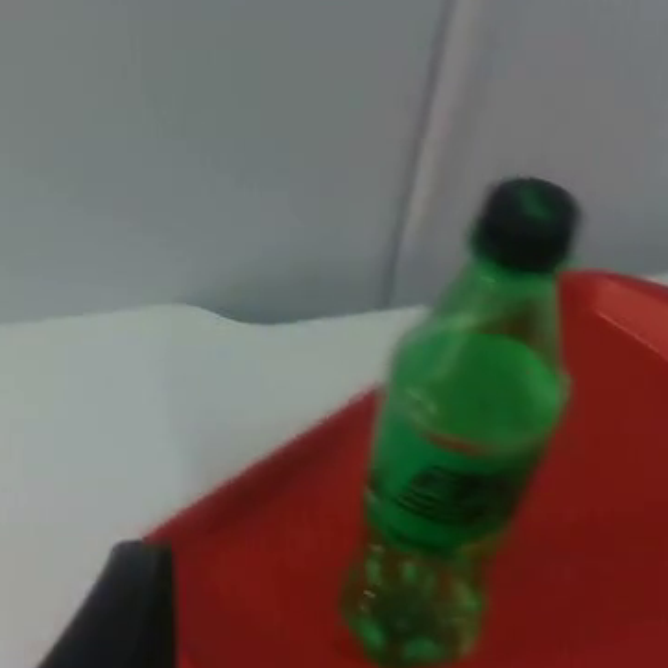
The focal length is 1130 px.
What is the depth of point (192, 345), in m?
0.635
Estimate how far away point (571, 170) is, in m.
0.652
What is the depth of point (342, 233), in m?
0.647
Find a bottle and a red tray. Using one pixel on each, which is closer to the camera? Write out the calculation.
Bottle: at (478, 388), depth ≈ 37.5 cm
Red tray: at (641, 589), depth ≈ 52.4 cm
Compare the depths: 37.5 < 52.4
Answer: bottle
